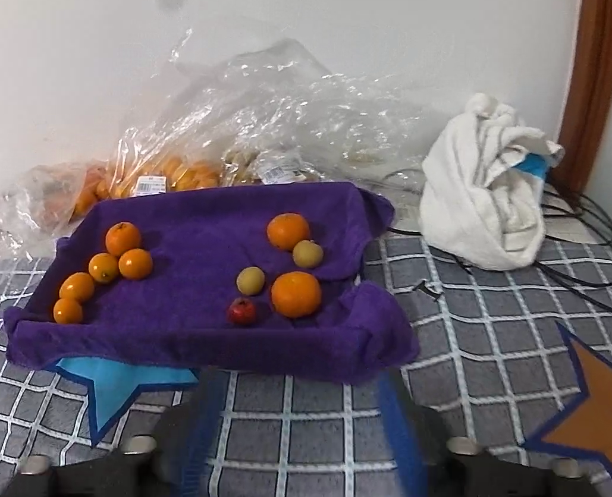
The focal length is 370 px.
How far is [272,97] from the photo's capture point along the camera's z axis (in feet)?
1.490

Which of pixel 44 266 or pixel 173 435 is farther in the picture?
pixel 44 266

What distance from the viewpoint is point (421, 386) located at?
0.242 m

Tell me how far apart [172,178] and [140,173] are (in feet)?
0.200

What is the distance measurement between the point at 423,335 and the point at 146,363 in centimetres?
22.6

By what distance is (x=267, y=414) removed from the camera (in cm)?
23.8

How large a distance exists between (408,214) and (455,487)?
1.196ft

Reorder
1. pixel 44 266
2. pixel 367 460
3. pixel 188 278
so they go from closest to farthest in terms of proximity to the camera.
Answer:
pixel 367 460, pixel 188 278, pixel 44 266

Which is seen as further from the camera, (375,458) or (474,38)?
(474,38)

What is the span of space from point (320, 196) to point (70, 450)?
346mm

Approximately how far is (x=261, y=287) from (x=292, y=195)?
0.127 meters

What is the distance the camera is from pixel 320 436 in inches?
8.70

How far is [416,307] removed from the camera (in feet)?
0.982

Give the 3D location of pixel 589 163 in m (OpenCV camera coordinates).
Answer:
(0.457, -0.150, 0.452)

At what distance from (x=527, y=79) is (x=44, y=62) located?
2.431 feet

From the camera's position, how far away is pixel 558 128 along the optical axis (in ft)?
1.571

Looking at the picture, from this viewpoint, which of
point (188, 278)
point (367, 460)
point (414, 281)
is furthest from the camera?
point (188, 278)

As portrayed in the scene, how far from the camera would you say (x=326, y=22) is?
416mm

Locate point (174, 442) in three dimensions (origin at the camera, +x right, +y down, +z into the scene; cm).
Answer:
(-3.0, 4.3, 7.1)

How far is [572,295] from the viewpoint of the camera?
29.4 centimetres

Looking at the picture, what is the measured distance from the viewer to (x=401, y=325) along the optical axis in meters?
0.260

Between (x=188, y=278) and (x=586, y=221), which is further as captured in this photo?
(x=586, y=221)

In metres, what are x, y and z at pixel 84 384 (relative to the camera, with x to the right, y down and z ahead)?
(-0.193, 0.114, 0.260)
